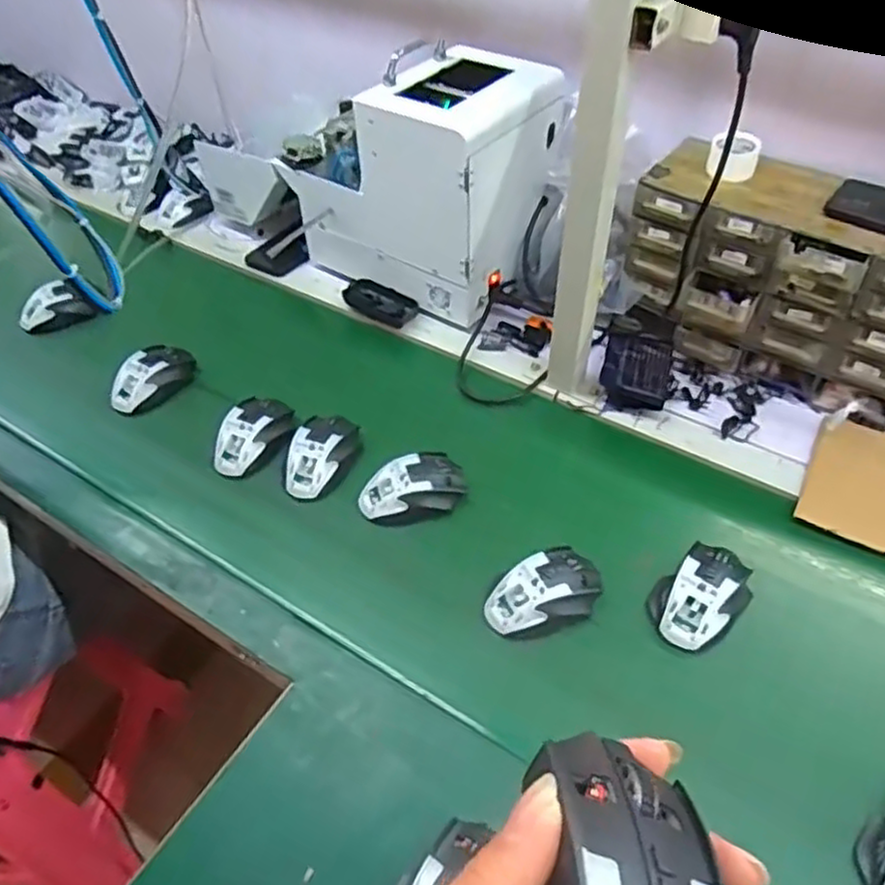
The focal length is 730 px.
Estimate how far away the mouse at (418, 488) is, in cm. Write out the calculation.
Edges: (357, 500), (464, 475)
Real size ≈ 12.0 cm
Apparent size = √((464 - 357)² + (500 - 475)²) = 110 px
Distance from the camera = focal length · real size / apparent size = 730 · 12.0 / 110 = 79.6 cm
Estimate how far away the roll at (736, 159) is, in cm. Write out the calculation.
Edges: (707, 157), (759, 157)
Real size ≈ 5.9 cm
Apparent size = 759 - 707 = 52 px
Distance from the camera = focal length · real size / apparent size = 730 · 5.9 / 52 = 82.8 cm
